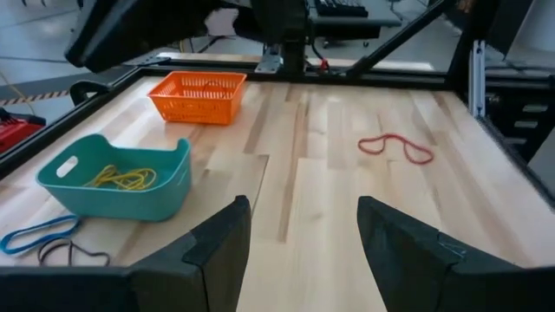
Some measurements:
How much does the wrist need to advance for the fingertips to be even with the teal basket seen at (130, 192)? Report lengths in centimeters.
Ignoring sideways offset, the teal basket is ahead of the fingertips along the gripper's pointing direction by 15.8 centimeters.
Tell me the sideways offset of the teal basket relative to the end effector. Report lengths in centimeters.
The left-right offset of the teal basket with respect to the end effector is 16.3 centimeters to the left.
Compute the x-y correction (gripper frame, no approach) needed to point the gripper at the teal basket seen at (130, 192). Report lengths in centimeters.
Aligning the claw with the teal basket seen at (130, 192) in the gripper's own frame takes 16.3 centimeters to the left and 7.4 centimeters down.
